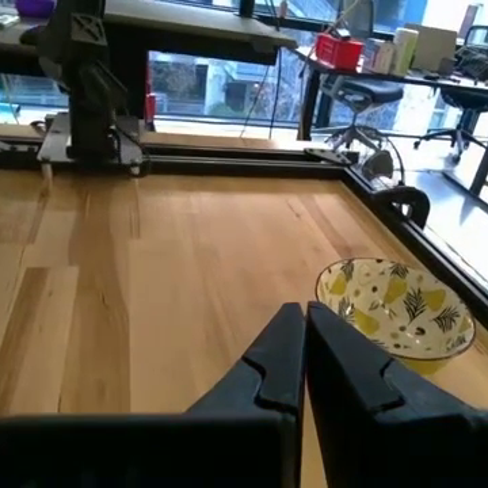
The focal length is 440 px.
Which way, and how far, should the hand shift sideways to be centered on the bowl seen at (382, 293)?
Right 9.2 cm
Report the depth value at the bowl seen at (382, 293).
38.4 cm
